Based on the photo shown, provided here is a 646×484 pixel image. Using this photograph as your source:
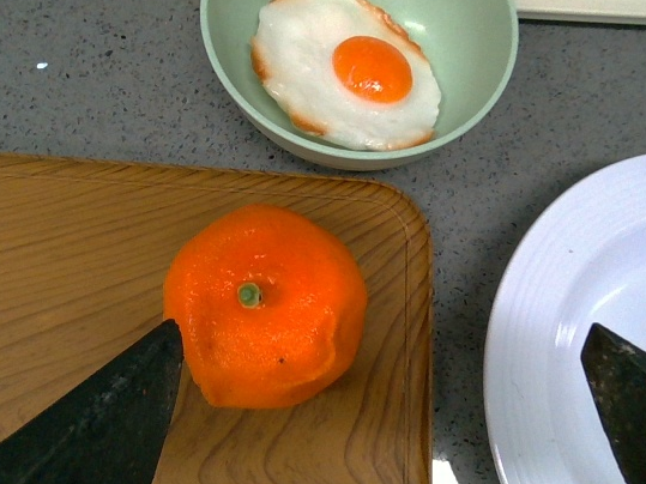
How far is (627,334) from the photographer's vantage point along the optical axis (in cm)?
22.2

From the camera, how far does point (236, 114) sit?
248 millimetres

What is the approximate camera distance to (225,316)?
15.1 cm

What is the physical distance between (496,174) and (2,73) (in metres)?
0.258

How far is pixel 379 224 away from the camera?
0.224 metres

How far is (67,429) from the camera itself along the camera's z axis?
0.068 metres

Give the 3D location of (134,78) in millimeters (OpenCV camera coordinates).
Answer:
(-97, -84, 249)

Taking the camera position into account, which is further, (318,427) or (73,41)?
(73,41)

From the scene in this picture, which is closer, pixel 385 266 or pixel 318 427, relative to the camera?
pixel 318 427

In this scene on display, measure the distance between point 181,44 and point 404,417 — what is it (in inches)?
8.57

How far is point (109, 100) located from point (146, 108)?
0.063 ft

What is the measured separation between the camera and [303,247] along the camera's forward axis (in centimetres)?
16.1

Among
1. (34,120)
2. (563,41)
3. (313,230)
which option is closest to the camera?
(313,230)

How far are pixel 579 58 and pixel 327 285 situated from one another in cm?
22.4

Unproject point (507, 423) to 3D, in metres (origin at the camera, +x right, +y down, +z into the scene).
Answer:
(0.072, 0.071, 0.183)

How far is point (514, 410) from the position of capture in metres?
0.186

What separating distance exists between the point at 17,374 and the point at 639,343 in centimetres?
27.8

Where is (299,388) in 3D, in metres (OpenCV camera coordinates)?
(-0.008, 0.048, 0.156)

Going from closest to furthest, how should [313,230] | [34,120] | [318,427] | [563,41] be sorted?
[313,230], [318,427], [34,120], [563,41]

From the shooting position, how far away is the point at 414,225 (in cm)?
22.4

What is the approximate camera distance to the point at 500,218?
0.793ft

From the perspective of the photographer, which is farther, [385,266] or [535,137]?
[535,137]

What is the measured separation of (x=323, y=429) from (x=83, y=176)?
0.514 ft
